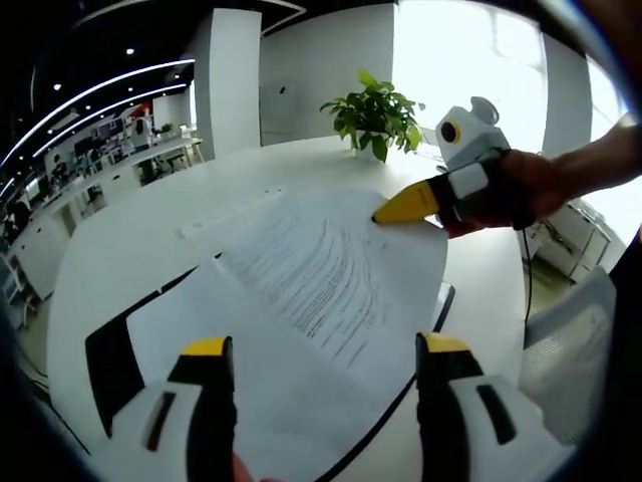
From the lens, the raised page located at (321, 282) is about 25.9 cm away.
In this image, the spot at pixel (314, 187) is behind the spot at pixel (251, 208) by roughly 10.2 cm.
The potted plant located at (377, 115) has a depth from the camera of 64.0 cm.
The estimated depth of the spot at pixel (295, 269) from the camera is 27.7 cm.
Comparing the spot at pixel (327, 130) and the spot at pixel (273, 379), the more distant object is the spot at pixel (327, 130).
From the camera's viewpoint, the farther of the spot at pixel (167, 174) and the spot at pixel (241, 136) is the spot at pixel (167, 174).
